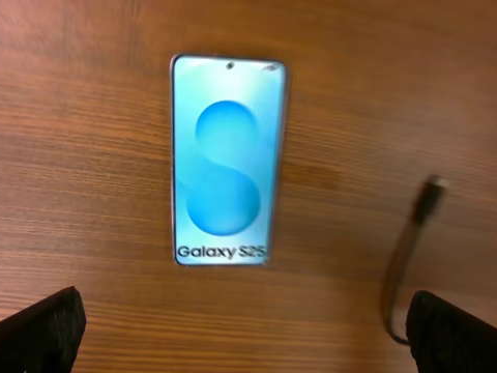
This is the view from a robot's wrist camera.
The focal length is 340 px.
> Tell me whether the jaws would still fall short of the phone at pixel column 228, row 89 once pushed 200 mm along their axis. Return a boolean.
false
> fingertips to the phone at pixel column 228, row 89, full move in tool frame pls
1.3 cm left, 3.6 cm up, 13.7 cm forward.
